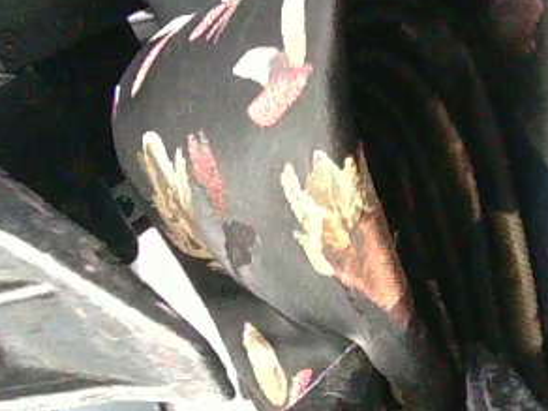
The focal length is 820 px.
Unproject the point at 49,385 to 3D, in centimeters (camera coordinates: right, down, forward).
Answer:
(-4.2, 3.5, 16.8)

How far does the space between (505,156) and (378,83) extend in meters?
0.024

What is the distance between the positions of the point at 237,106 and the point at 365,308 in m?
0.035

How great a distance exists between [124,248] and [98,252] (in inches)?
2.62

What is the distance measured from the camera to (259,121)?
0.395ft

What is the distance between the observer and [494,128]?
12.2 centimetres

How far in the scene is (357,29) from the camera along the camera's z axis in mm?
128

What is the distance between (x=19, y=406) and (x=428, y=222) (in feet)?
0.300

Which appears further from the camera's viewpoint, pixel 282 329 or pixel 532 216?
pixel 282 329

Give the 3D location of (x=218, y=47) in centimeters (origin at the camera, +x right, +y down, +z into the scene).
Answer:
(-0.8, -2.4, 13.3)

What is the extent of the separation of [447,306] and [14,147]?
11.1 centimetres

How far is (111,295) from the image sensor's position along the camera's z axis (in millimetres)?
140

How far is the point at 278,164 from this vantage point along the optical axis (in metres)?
0.120

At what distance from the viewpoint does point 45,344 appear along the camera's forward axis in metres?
0.164

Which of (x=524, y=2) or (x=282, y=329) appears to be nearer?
(x=524, y=2)

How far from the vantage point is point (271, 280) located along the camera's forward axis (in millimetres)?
137

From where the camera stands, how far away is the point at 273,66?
115 millimetres

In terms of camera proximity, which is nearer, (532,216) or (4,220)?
(532,216)

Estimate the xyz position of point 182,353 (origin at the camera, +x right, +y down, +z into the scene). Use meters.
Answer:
(-0.014, 0.024, 0.138)

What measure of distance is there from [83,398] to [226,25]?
77mm

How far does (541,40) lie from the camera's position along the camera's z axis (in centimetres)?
11.0
